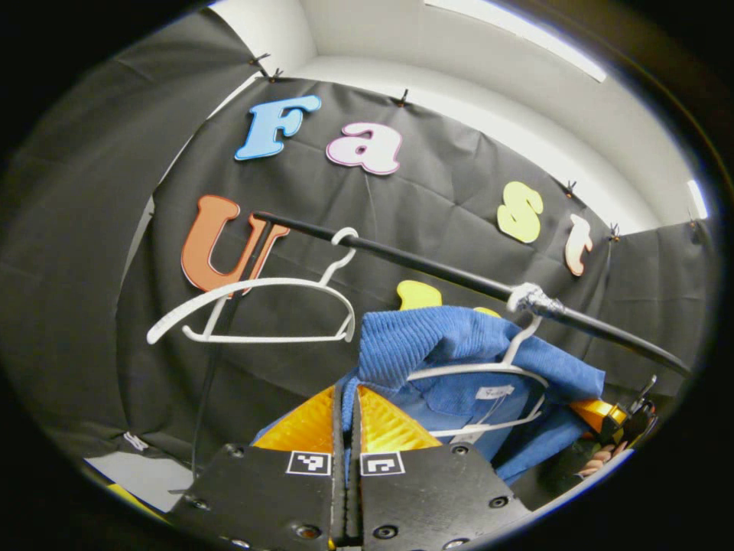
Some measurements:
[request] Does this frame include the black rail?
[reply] yes
